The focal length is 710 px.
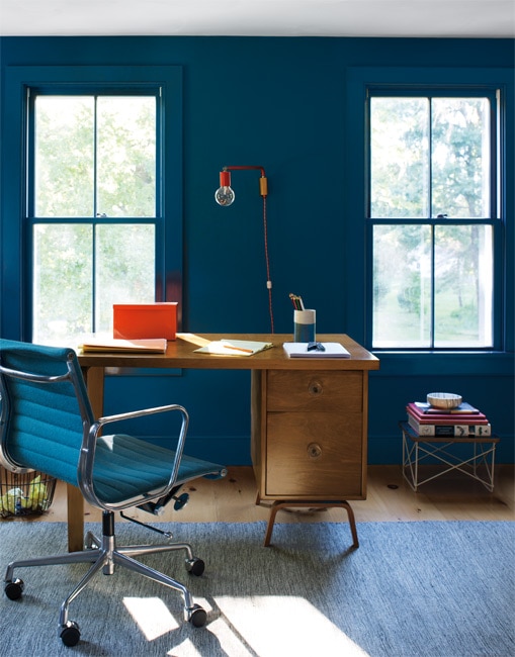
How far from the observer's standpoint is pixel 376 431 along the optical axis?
3975 mm

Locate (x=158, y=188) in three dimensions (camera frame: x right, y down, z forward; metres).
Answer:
(-0.55, -0.77, 3.90)

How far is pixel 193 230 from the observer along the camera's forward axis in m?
3.86

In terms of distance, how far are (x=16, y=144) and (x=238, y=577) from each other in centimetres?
258

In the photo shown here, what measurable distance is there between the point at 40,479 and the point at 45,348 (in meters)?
1.52

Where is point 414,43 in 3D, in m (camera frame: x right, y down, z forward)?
(0.85, -1.55, 3.85)

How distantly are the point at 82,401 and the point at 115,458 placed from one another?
0.37 m

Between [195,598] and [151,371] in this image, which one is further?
[151,371]

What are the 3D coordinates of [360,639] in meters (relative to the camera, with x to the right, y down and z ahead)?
(0.31, 0.95, 2.15)

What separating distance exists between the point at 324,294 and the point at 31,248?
164cm

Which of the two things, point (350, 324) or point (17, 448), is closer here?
point (17, 448)

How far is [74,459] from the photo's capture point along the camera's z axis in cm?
214

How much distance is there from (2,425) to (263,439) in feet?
3.07

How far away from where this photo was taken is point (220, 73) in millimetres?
3816

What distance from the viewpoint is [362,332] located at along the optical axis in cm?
393

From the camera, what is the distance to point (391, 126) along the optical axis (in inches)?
155

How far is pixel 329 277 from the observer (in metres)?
3.90

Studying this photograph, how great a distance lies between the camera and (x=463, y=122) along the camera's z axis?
3959mm

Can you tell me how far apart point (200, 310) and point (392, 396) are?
1.17m

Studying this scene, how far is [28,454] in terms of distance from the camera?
230cm
